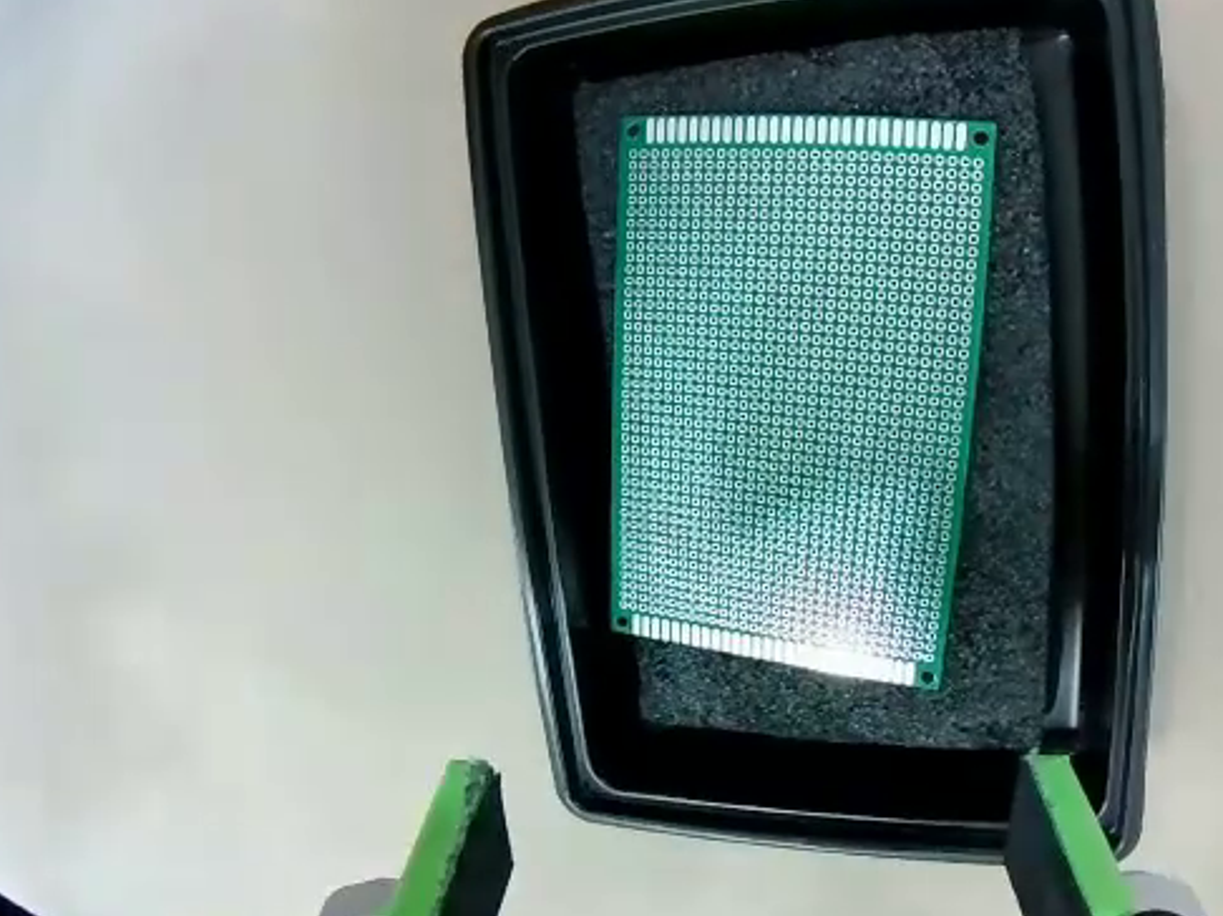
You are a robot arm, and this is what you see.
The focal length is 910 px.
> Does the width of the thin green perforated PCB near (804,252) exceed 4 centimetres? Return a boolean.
true
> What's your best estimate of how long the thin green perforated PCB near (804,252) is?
12.1 centimetres
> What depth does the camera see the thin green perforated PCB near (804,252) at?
18.3 centimetres
